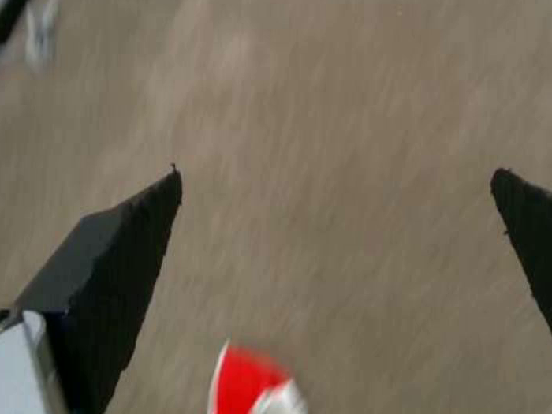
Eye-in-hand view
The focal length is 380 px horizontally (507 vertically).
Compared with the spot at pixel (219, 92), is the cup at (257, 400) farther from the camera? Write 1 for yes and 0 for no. 0
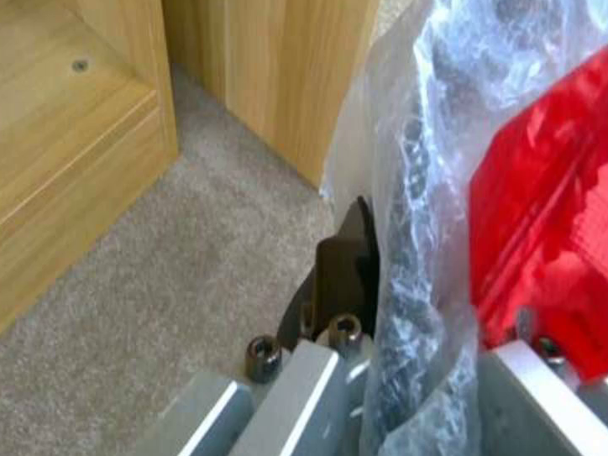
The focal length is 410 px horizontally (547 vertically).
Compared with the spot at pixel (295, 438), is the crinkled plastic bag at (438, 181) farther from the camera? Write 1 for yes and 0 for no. 1
